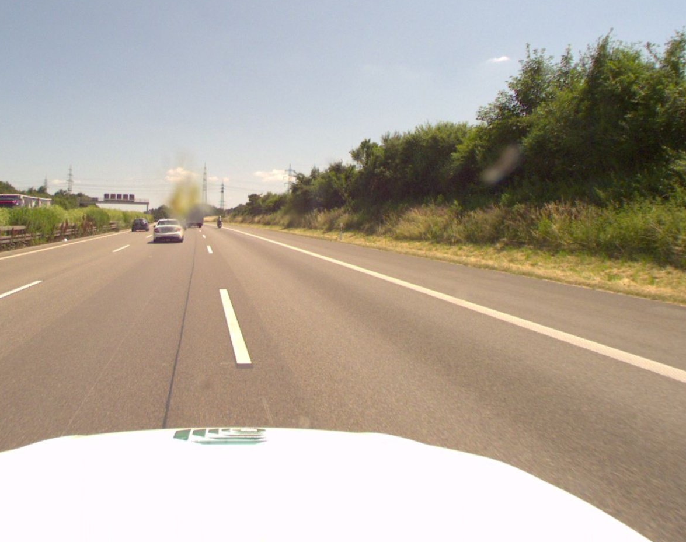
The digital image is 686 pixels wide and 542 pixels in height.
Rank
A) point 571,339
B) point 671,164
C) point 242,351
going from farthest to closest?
point 671,164 > point 571,339 > point 242,351

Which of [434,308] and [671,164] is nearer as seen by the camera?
[434,308]

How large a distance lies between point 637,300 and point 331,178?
4750 centimetres

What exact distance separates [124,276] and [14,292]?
344cm

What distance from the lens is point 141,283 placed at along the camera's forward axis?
12735 mm

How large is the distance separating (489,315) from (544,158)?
18866mm

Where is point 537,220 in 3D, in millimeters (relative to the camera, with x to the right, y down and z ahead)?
(6626, -1903, 22445)

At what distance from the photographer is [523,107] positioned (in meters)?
30.4

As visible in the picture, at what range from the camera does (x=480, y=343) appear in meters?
7.39

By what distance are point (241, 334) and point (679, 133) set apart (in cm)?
1846

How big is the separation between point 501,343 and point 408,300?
3.53 meters

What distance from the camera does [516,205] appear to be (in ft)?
77.6

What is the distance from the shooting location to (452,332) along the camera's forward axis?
8.04 meters

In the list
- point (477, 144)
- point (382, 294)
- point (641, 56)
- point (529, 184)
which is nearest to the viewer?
point (382, 294)

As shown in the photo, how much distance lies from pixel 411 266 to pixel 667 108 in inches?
379

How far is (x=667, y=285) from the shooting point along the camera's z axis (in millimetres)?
13652

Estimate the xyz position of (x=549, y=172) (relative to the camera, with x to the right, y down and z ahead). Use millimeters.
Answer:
(8375, -4251, 26655)

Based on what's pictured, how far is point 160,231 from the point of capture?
99.5ft

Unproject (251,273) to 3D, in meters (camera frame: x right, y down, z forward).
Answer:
(-2.54, 0.08, 15.10)

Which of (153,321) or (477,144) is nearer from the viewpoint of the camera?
(153,321)

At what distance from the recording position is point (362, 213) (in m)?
43.4

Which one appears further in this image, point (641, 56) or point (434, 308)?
point (641, 56)

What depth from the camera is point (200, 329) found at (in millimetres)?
7429
